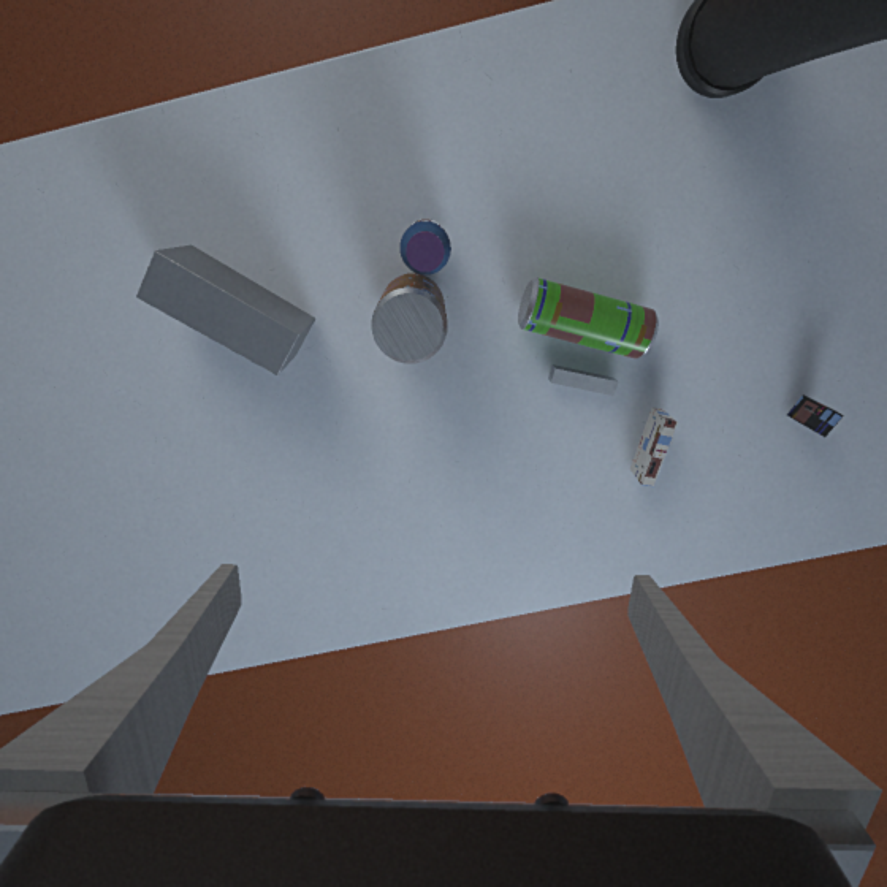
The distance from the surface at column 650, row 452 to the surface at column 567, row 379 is 0.126 m.
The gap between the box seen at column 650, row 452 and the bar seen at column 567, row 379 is 0.055 m.
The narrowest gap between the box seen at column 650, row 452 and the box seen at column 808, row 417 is 0.145 m.
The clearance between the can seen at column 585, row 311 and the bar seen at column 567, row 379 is 0.031 m.
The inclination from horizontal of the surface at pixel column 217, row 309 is 0°.
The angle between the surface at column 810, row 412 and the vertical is 0°.
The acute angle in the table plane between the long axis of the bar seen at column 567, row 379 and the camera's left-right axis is 12°.
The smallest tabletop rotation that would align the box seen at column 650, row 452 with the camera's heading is 15°.
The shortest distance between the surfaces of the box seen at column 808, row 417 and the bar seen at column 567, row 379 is 0.212 m.
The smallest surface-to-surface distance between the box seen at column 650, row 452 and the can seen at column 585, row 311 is 0.075 m.
